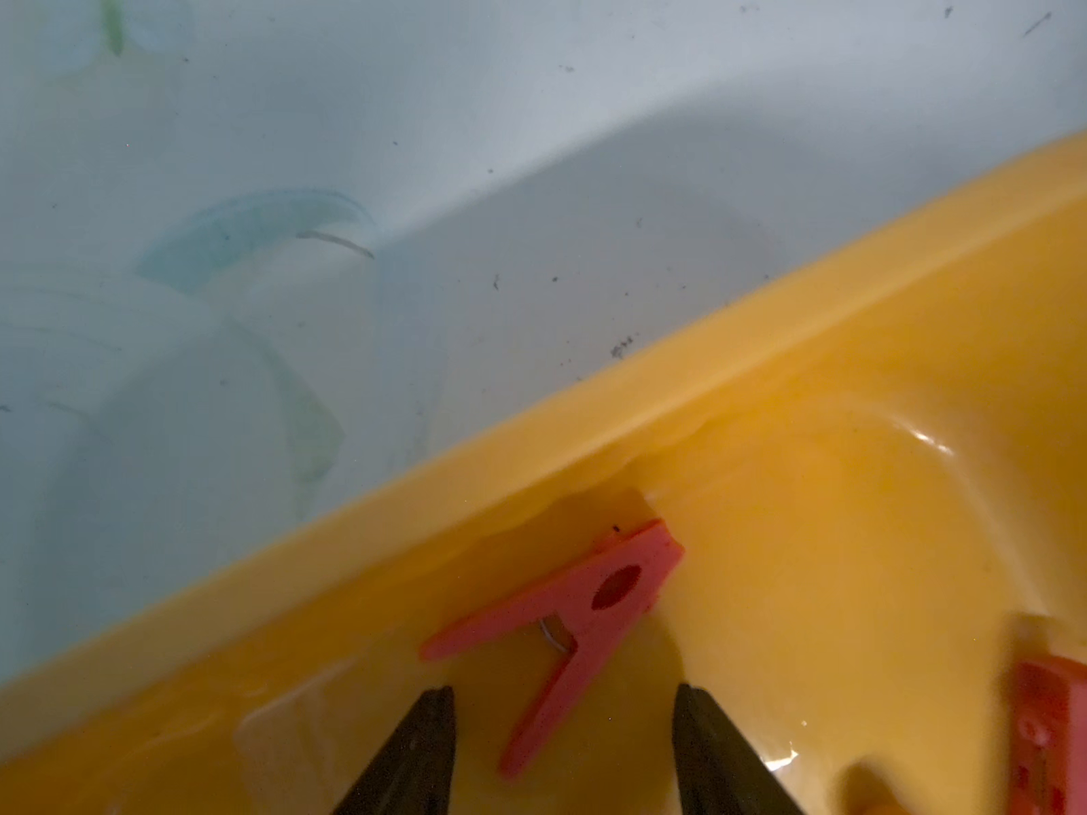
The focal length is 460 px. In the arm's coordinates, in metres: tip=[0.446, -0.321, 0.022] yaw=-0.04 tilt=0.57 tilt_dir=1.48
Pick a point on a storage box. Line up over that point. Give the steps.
Storage box: at (914, 458)
Spot straight below the gripper: (565, 692)
Error right in the image ≈ 0.078 m
Error up in the image ≈ 0.045 m
Image right, in the arm's axes = (cos(yaw), sin(yaw)) = (cos(-0.04), sin(-0.04)) = (0.999, -0.040)
Image up, in the arm's axes = (-sin(yaw), cos(yaw)) = (0.040, 0.999)
Move = error right · image right + error up · image up = 0.078 · (0.999, -0.040) + 0.045 · (0.040, 0.999) = (0.080, 0.042) m
Goal = tip + move = (0.446, -0.321) + (0.080, 0.042) = (0.526, -0.279) m
Distance to move = √(0.080² + 0.042²) = 0.090 m
Already lined up (within 0.02 m)? 0.090 ≥ 0.02, so no
